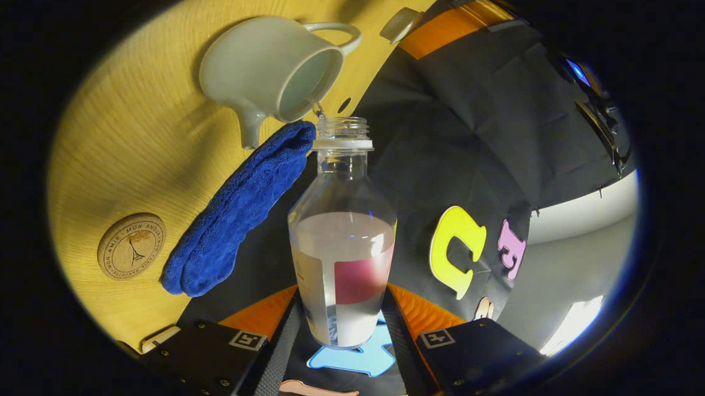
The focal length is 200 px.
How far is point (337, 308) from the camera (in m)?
0.094
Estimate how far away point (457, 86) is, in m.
0.528
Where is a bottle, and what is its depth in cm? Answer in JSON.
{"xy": [341, 217], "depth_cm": 8.3}
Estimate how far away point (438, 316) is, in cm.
7.9
